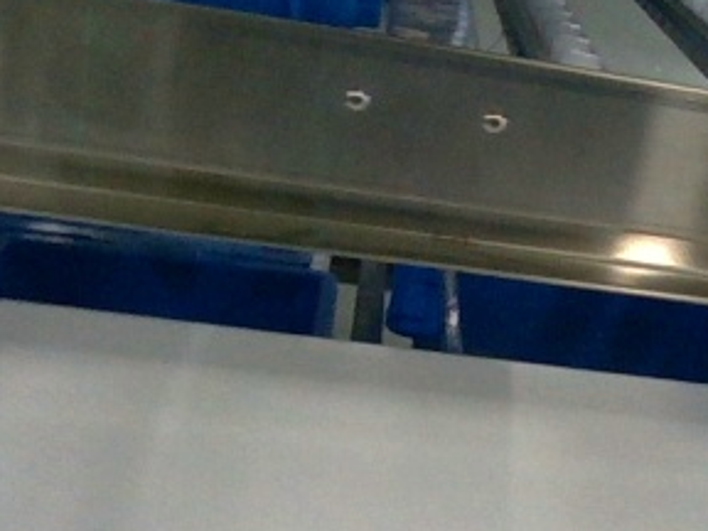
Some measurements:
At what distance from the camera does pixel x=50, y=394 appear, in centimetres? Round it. 47
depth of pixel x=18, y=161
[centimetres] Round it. 42
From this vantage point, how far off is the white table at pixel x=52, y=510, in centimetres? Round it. 42
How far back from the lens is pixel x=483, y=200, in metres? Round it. 0.42
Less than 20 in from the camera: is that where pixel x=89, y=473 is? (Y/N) Y
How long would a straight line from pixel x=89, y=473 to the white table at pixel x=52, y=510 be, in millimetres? 23
